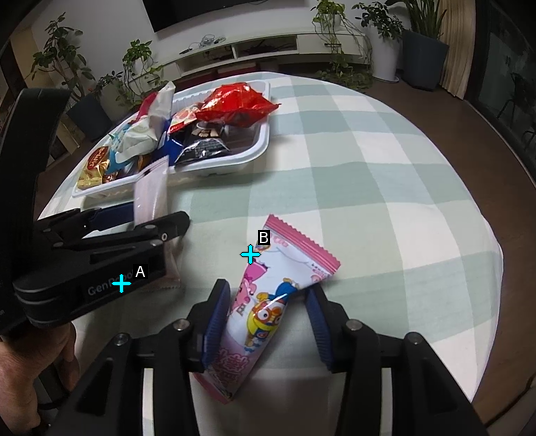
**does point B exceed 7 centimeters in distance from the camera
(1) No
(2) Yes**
(2)

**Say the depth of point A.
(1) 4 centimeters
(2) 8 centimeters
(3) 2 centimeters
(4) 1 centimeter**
(2)

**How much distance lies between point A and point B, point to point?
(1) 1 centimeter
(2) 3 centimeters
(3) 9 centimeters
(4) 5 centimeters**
(3)

